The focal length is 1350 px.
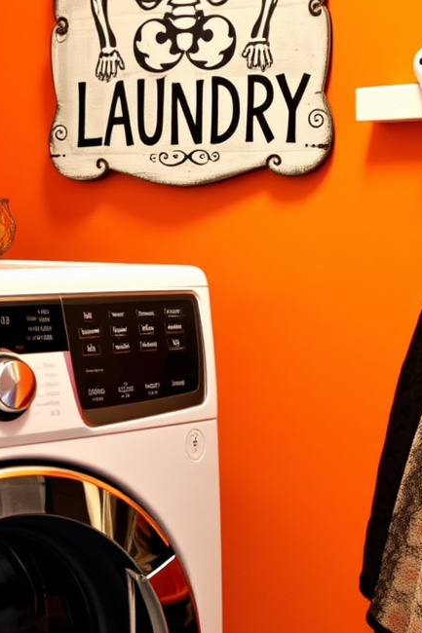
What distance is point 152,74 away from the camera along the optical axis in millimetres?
2246

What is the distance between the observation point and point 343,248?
6.76ft

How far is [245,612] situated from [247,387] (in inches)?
14.5

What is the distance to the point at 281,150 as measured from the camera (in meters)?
2.11

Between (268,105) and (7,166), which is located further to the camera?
(7,166)

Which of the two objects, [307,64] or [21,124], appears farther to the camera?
[21,124]

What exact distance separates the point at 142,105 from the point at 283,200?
0.31m

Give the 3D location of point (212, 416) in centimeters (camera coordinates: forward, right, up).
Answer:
(180, 0, -13)

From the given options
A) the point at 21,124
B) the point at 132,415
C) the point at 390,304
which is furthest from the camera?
the point at 21,124

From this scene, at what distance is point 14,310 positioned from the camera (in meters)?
1.56

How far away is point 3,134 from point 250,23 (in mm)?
593

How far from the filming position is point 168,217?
2.27m

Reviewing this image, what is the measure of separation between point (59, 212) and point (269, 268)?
1.53 feet

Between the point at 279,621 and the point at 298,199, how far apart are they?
26.5 inches

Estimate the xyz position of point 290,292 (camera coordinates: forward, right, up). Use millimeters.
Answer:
(2123, 125, 37)

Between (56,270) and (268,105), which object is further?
(268,105)

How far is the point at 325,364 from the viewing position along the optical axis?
208 centimetres

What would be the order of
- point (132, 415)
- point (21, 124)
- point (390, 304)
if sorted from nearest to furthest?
point (132, 415) < point (390, 304) < point (21, 124)

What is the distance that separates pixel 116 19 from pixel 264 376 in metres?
0.66

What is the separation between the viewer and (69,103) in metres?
2.36

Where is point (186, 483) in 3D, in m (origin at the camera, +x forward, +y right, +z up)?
(1.74, -0.03, -0.22)

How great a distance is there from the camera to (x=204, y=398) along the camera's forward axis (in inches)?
70.4

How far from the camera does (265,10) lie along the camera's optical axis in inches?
83.3
